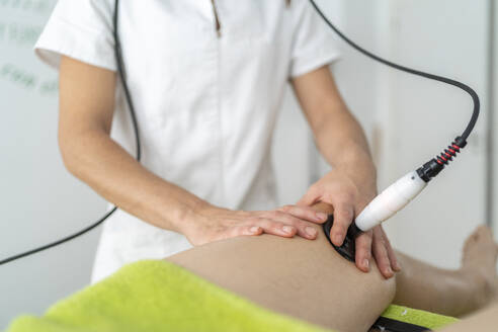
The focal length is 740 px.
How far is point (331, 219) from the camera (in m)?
1.088
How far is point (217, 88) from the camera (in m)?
1.383
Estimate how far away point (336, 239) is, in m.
1.028
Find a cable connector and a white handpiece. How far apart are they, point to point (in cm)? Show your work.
Cable connector: pixel (440, 160), depth ~ 96.1 cm
White handpiece: pixel (390, 200), depth ~ 98.3 cm
Difference in the image plane ~ 8.1 cm
Depth difference = 98.3 - 96.1 = 2.2 cm
Total distance = sqrt(difference in the image plane**2 + depth difference**2) = sqrt(8.1**2 + 2.2**2) = 8.4 cm
